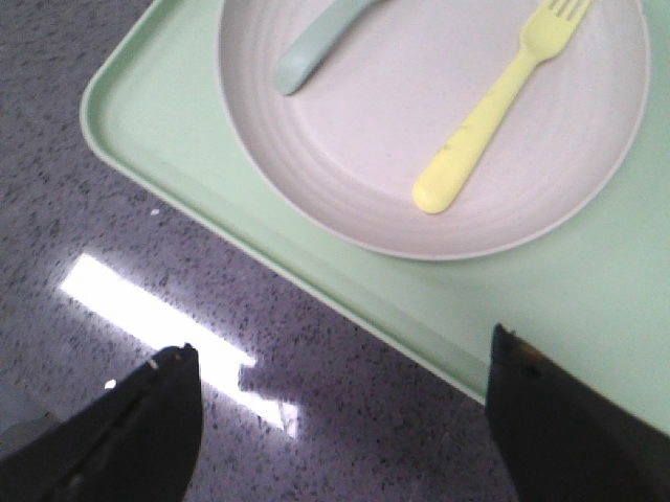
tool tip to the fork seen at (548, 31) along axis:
8.6 in
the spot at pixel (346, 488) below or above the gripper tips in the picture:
below
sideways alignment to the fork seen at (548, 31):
right by 4.6 in
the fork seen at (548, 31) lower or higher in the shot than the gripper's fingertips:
higher
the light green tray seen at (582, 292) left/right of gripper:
right
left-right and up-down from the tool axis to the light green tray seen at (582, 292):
right by 5.1 in / down by 2.1 in
